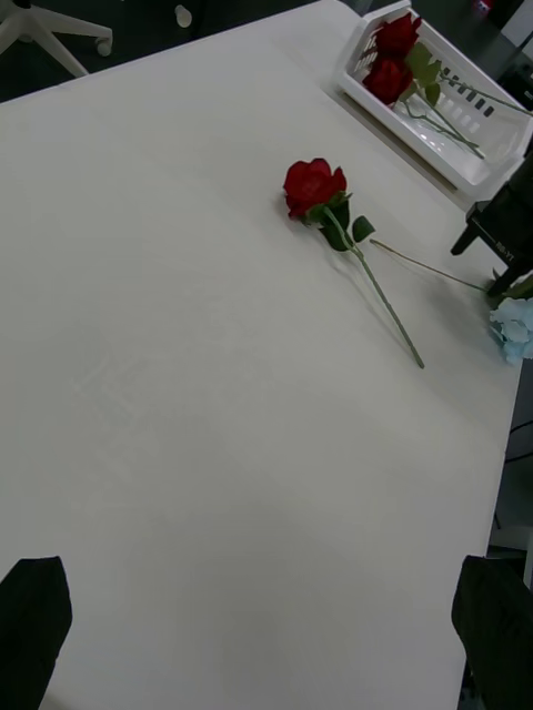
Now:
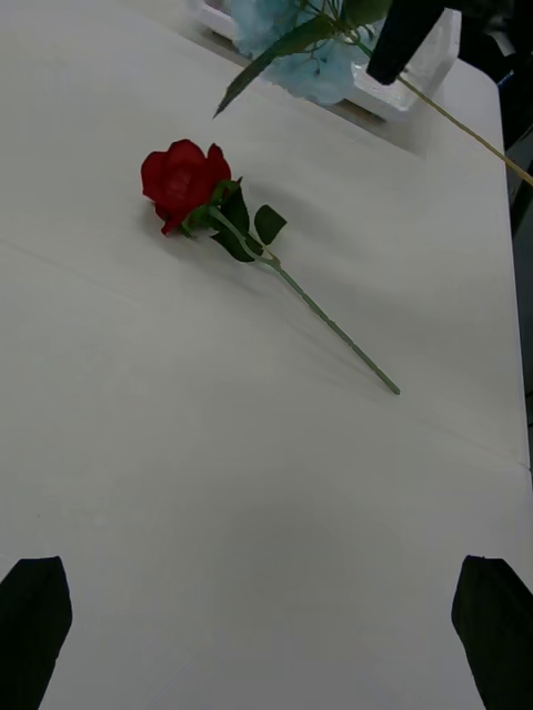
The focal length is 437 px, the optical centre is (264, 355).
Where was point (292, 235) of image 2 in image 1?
[372, 245]
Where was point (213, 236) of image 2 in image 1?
[320, 229]
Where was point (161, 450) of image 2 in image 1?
[265, 342]
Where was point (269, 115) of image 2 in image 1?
[372, 162]
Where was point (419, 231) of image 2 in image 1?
[463, 271]
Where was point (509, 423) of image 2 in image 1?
[498, 415]
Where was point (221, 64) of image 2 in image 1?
[346, 118]
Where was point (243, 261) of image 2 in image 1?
[337, 250]
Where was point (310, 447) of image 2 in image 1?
[356, 376]
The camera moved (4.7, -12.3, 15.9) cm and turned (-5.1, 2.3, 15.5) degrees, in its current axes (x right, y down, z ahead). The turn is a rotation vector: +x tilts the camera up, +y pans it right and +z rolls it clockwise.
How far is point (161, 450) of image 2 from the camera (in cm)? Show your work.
In image 1: (265, 342)
Lens distortion: small
Corrected for the turn = (265, 342) rotated by (5.1, -2.3, -15.5) degrees = (239, 306)
Shift in y = 306 - 450 = -144 px
Pixels from centre = 306 - 355 = -49 px
Depth = (focal length * move down - pixels from centre * move ahead) / shift = (437 * (-12.3) - (-49) * 15.9) / (-144) = (-5375.1 - (-779.1)) / (-144) = -4596 / (-144) = 31.9 cm
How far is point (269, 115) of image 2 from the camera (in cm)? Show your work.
In image 1: (372, 162)
Lens distortion: small
Corrected for the turn = (372, 162) rotated by (5.1, -2.3, -15.5) degrees = (296, 95)
Shift in x = 296 - 269 = 27 px
Pixels from centre = 296 - 264 = 32 px
Depth = (focal length * move right - pixels from centre * move ahead) / shift = (437 * 4.7 - 32 * 15.9) / 27 = (2053.9 - 508.8) / 27 = 1545.1 / 27 = 57.2 cm
